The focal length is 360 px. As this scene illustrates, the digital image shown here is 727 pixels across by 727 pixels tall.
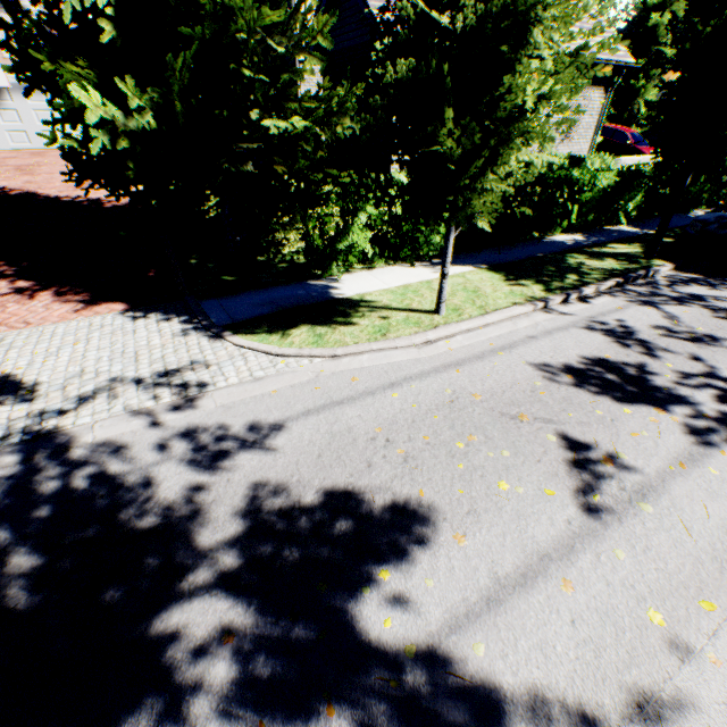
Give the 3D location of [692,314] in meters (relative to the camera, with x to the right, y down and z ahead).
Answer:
(6.46, -0.97, 7.14)

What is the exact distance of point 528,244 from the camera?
10602mm

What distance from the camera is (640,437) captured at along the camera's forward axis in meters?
4.33

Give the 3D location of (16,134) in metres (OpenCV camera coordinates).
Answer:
(-18.32, -12.08, 19.19)

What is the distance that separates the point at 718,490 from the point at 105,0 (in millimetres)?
9911

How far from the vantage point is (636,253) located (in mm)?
9961

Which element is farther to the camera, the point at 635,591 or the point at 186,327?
the point at 186,327

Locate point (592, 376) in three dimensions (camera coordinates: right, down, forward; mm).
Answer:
(3380, 193, 5367)

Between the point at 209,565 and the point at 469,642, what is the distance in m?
2.12

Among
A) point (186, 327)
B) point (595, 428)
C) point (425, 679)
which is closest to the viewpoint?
point (425, 679)

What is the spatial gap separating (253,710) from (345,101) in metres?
9.80

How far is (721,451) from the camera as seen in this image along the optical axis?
415cm

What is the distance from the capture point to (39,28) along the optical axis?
5.57 m

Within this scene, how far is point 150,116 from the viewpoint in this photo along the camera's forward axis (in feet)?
18.1

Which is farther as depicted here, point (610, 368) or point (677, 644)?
point (610, 368)

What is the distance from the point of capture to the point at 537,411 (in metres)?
4.71

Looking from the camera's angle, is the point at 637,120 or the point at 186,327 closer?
the point at 186,327

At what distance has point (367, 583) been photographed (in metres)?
2.93

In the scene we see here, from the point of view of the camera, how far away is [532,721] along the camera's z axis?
2271 millimetres

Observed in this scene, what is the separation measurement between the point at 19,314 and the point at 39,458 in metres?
4.38

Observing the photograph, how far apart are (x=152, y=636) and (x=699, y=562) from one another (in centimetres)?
442

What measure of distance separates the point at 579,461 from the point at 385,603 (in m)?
2.64

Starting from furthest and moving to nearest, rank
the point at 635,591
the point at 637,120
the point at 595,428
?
the point at 637,120 > the point at 595,428 > the point at 635,591
